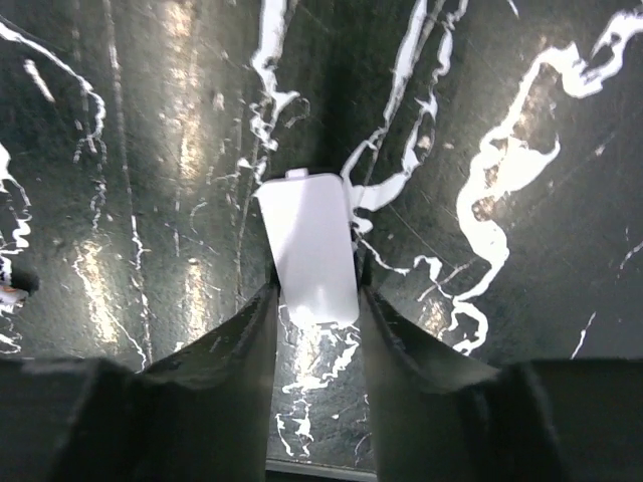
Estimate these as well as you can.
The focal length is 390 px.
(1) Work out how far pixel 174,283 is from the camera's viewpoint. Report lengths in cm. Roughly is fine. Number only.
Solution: 15
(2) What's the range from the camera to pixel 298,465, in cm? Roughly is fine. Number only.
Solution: 23
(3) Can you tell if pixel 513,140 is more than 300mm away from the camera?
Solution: No
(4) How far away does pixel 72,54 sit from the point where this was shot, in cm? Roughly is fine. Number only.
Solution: 11
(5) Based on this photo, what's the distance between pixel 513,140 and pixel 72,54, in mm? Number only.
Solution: 126
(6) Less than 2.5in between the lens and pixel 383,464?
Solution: No
